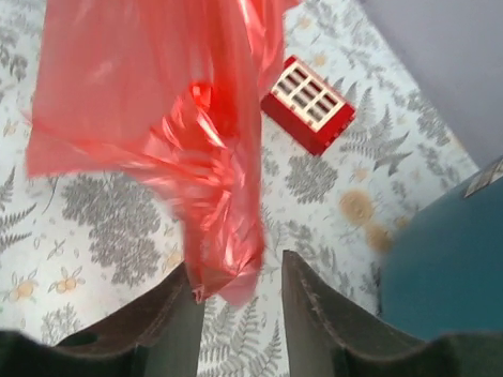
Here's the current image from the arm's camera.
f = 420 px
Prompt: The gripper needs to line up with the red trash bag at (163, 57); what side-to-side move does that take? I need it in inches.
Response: That's 0.8 in left.

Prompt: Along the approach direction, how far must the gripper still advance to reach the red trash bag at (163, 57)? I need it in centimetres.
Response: 1.6 cm in the pointing direction.

